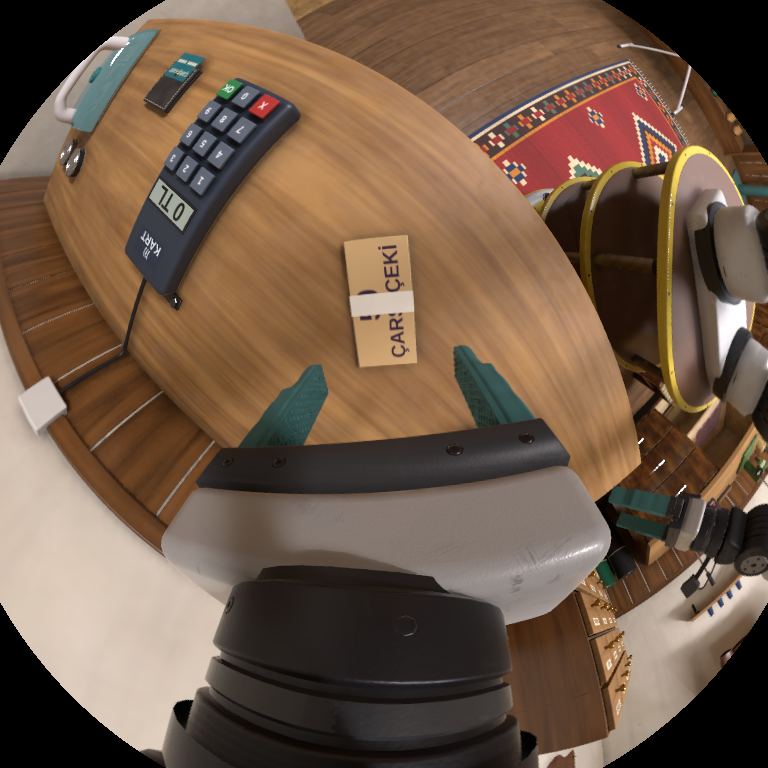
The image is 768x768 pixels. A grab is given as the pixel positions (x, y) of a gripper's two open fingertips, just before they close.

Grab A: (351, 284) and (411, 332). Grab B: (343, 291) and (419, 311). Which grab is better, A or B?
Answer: B

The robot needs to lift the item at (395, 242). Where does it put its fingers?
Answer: [[343, 307], [420, 300]]

